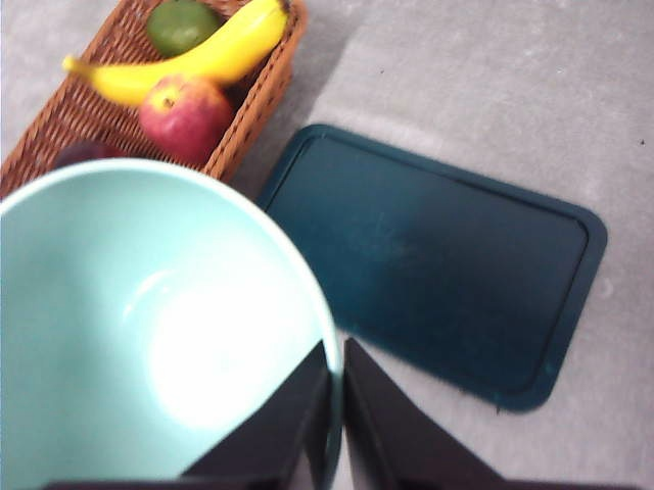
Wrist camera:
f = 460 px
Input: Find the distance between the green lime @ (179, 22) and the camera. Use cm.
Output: 40.9 centimeters
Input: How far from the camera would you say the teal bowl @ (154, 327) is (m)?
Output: 0.167 meters
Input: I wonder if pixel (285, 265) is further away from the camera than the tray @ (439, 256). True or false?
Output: False
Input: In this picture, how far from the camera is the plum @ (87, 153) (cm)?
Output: 38.2 centimeters
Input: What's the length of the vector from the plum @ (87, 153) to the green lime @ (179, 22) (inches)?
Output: 5.5 inches
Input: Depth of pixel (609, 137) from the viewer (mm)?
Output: 368 millimeters
